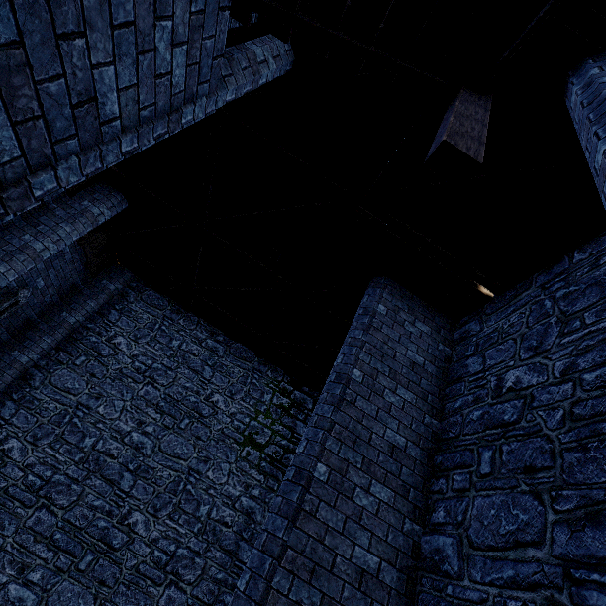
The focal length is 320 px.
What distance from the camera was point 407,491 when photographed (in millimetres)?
4321

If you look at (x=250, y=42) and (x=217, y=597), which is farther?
(x=217, y=597)

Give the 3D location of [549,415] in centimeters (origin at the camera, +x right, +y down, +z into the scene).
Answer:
(266, 122, 349)

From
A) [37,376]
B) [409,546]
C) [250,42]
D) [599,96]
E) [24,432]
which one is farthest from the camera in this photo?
[37,376]

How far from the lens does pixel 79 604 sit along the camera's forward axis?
682cm

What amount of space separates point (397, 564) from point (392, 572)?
0.11m

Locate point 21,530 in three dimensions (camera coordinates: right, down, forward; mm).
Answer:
(-6300, 5077, 7038)

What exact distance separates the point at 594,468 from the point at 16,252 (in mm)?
9445

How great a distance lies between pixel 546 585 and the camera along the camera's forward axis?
2.65m

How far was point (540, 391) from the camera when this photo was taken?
3765 millimetres

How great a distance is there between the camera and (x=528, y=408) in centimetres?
378

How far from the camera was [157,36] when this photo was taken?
220 centimetres

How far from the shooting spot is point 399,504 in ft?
13.8

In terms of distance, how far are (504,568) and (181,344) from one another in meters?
9.55

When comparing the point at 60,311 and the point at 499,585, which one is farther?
the point at 60,311

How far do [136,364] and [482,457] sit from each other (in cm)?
924

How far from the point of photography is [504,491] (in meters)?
3.44

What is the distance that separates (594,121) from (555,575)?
3599mm

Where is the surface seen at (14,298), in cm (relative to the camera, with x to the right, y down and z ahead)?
(-708, -11, 764)

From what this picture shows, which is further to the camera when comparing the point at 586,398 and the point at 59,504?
the point at 59,504

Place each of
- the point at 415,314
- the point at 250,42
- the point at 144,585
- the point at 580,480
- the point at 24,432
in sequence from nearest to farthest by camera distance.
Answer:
the point at 580,480 → the point at 250,42 → the point at 415,314 → the point at 144,585 → the point at 24,432

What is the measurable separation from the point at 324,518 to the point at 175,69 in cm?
479

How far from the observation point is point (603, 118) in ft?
7.69
